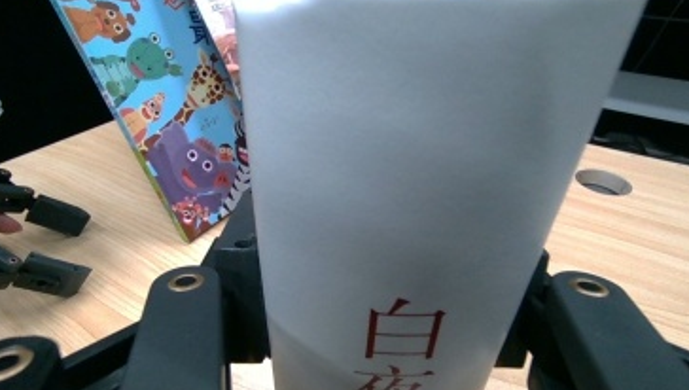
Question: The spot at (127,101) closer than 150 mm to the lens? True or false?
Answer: False

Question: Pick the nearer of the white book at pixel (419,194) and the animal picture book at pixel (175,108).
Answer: white book

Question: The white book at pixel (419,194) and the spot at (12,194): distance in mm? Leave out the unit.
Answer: 341

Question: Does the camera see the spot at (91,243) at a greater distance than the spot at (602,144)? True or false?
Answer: False

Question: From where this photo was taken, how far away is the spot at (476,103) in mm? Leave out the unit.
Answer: 46

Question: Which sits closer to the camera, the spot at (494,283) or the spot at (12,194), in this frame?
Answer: spot at (494,283)

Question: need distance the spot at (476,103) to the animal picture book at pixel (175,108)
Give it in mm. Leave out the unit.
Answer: 313

